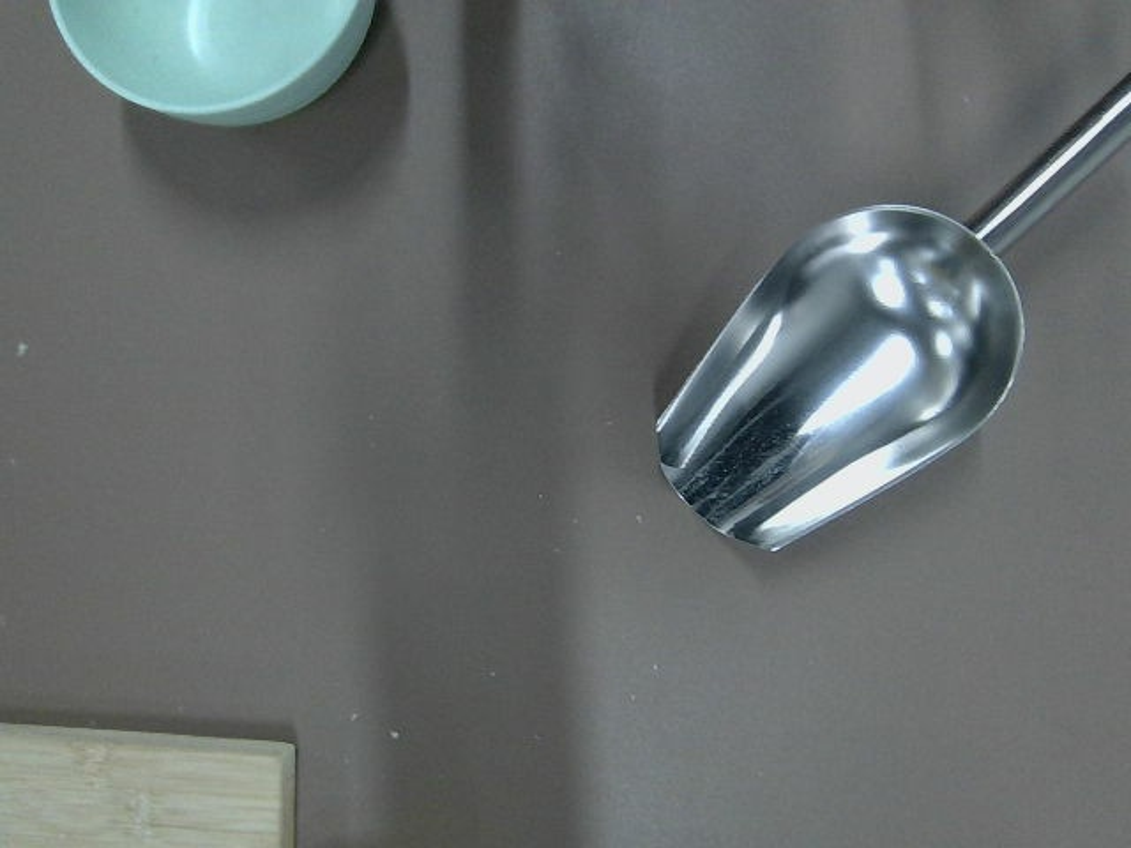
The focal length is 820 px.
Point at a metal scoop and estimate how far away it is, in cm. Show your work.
Location: (870, 352)
Endpoints: (859, 210), (984, 419)
Apparent size = √((984 - 859)² + (419 - 210)²) = 244 px
Real size ≈ 9.2 cm
Distance = focal length · real size / apparent size = 820 · 9.2 / 244 = 30.9 cm
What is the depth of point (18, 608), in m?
0.38
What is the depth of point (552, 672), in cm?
35.2
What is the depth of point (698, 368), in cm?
33.1
